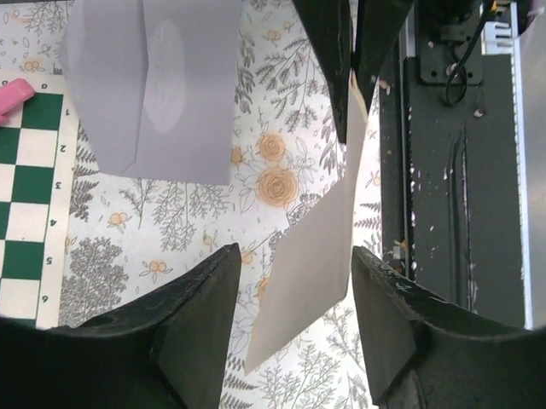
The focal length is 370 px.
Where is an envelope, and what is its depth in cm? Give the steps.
Location: (148, 54)
Edge pixels: (67, 83), (232, 92)
Apparent size = √((232 − 67)² + (92 − 83)²) = 165 px
True size ≈ 15.6 cm
Depth = focal length × true size ÷ apparent size = 370 × 15.6 ÷ 165 = 35.0 cm
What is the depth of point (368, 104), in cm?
14.9
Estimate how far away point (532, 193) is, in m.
0.394
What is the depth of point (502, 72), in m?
0.399
